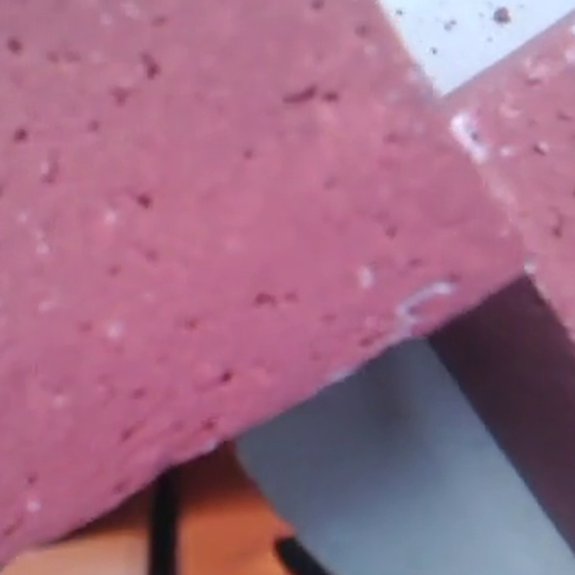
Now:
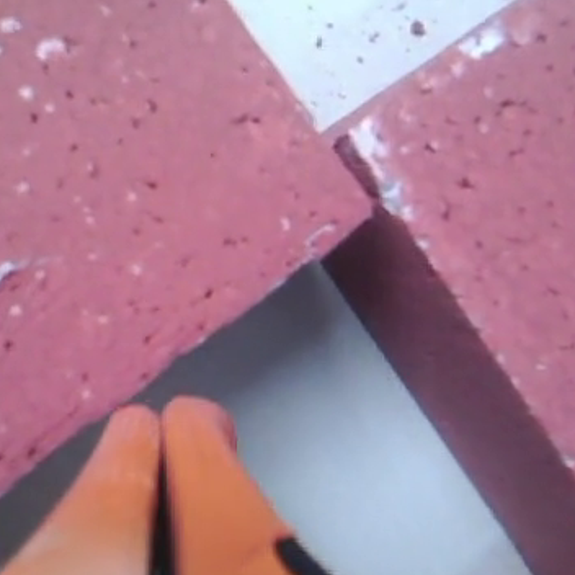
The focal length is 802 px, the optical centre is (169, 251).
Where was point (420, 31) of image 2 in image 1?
[505, 18]
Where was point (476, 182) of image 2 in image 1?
out of view
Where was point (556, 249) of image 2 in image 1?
out of view
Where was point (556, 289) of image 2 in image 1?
out of view
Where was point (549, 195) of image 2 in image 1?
out of view
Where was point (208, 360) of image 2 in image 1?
hidden
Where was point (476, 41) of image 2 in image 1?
out of view
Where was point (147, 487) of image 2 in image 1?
moved
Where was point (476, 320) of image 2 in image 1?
out of view
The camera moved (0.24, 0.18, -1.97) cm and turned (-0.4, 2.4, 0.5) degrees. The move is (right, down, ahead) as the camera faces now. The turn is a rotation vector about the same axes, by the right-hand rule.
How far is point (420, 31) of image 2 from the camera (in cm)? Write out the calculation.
Same point in image 1: (505, 18)
Lens distortion: small
Without the rotation = (505, 18) rotated by (0.4, -2.4, -0.5) degrees = (465, 13)
Parallax in x = 465 - 420 = 45 px
Pixels from centre = 465 - 169 = 296 px
Depth = (focal length × move right - pixels from centre × move ahead) / parallax = (802 × 0.24 - 296 × (-1.97)) / 45 = (192.48 - (-583.12)) / 45 = 775.6 / 45 = 17.2 cm
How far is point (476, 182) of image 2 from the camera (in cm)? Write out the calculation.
Same point in image 1: out of view, so can't triangulate
Depth by eye ≈ 12.8 cm
